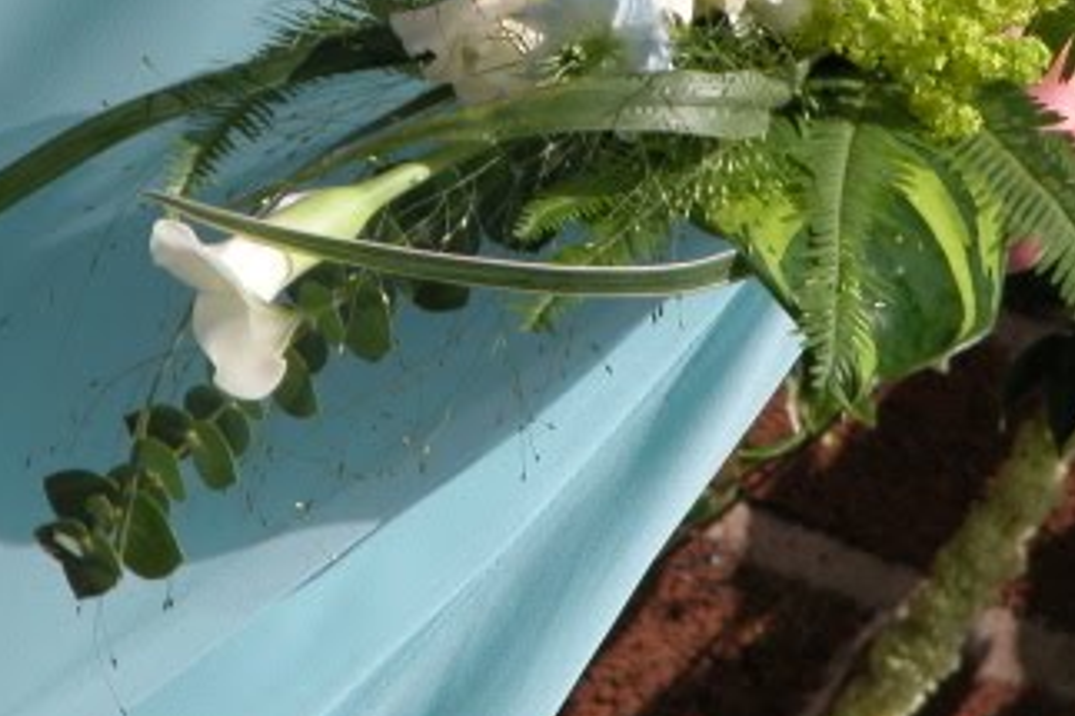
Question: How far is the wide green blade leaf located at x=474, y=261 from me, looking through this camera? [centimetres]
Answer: 107.8

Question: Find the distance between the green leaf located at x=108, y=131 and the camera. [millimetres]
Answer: 1227

